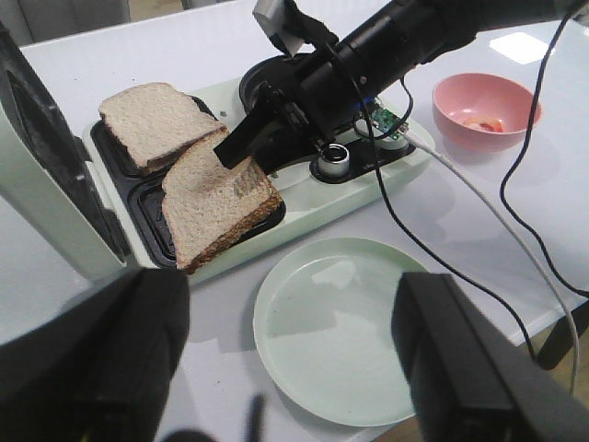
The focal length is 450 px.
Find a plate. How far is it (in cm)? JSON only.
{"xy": [324, 303], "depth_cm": 43.8}
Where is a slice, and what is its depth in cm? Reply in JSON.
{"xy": [213, 203], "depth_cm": 40.5}
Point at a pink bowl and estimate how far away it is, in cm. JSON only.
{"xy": [481, 110], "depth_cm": 63.1}
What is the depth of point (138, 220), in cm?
44.1
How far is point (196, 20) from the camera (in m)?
0.846
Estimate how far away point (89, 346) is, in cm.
7.9
